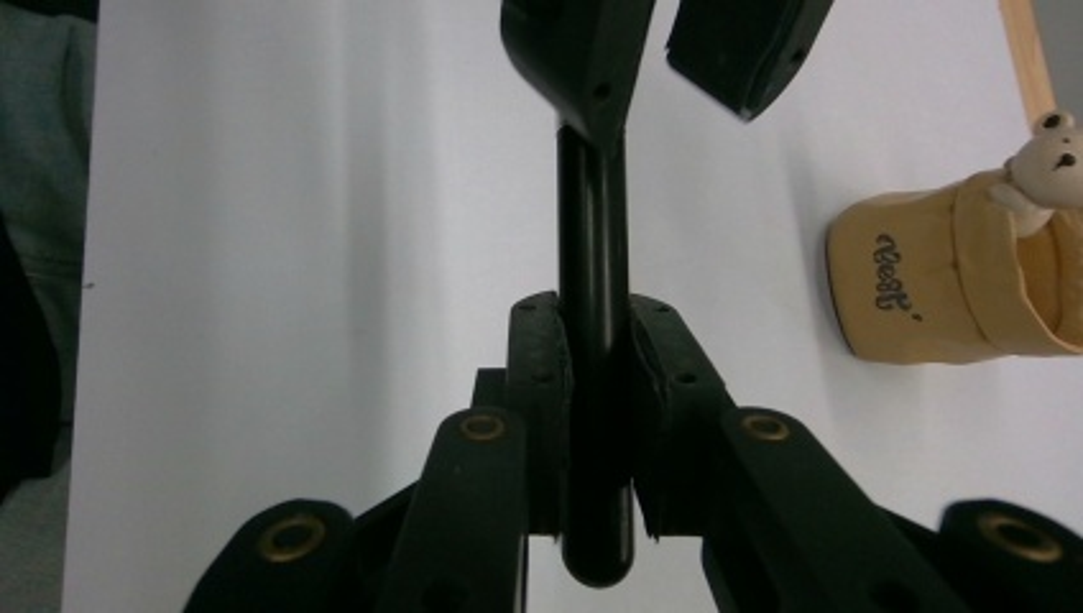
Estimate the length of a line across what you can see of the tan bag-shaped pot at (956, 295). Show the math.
Actual size ≈ 7.2 cm
Edge pixels: (955, 185), (955, 361)
Size in pixels = 361 - 185 = 176 px
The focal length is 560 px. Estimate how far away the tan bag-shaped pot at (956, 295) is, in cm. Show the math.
Distance from the camera = focal length · actual size / size in pixels = 560 · 7.2 / 176 = 22.9 cm
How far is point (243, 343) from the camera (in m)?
0.164
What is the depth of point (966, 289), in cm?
20.7
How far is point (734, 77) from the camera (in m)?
0.094
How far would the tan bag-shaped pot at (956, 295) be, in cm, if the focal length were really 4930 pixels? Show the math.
Distance from the camera = focal length · actual size / size in pixels = 4930 · 7.2 / 176 = 201.7 cm
